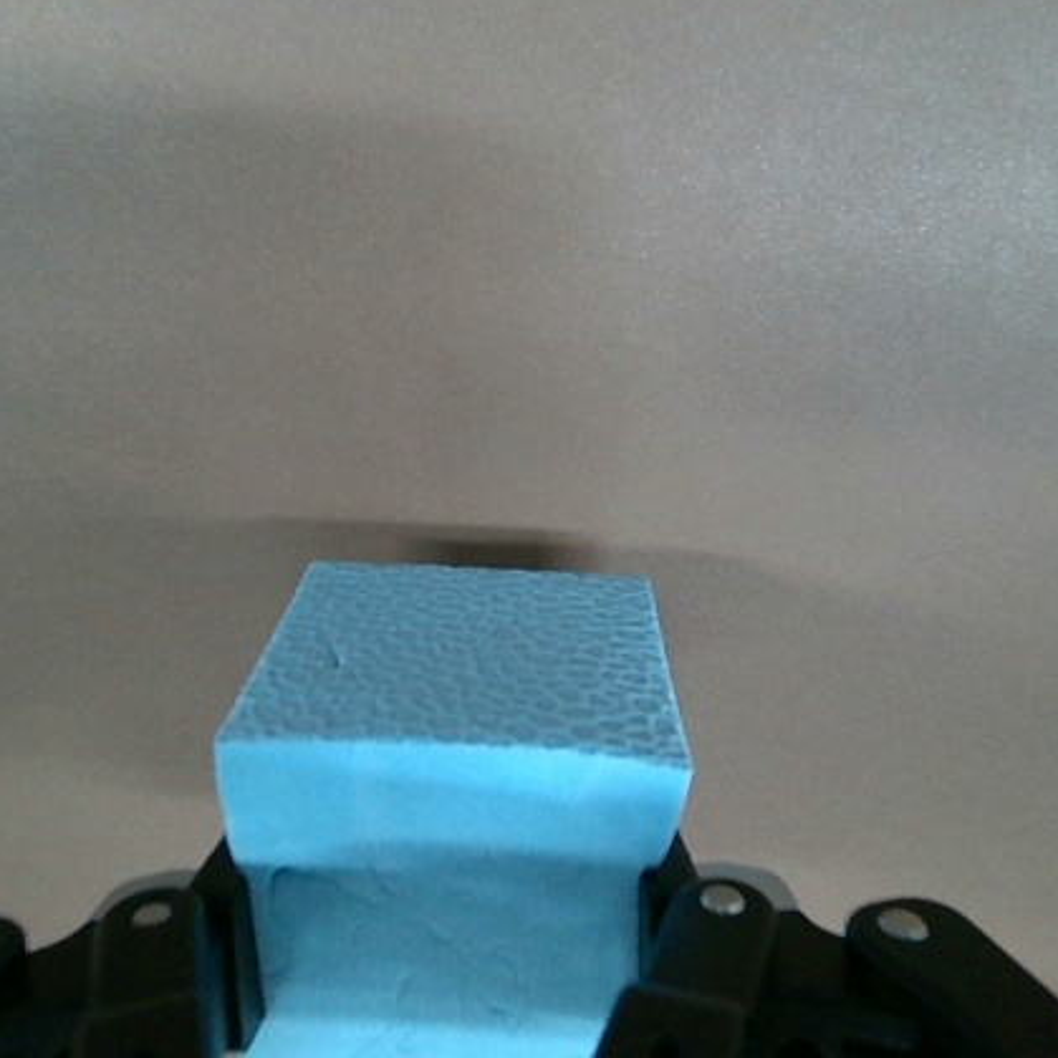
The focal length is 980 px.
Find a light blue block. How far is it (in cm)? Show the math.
Pixel: (453, 766)
Opposite edges: (225, 810), (680, 810)
Size in pixels = 680 − 225 = 455 px
Real size ≈ 5.6 cm
Distance from the camera = focal length × real size ÷ size in pixels = 980 × 5.6 ÷ 455 = 12.1 cm
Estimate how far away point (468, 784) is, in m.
0.119
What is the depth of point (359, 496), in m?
0.195
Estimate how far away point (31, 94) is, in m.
0.175
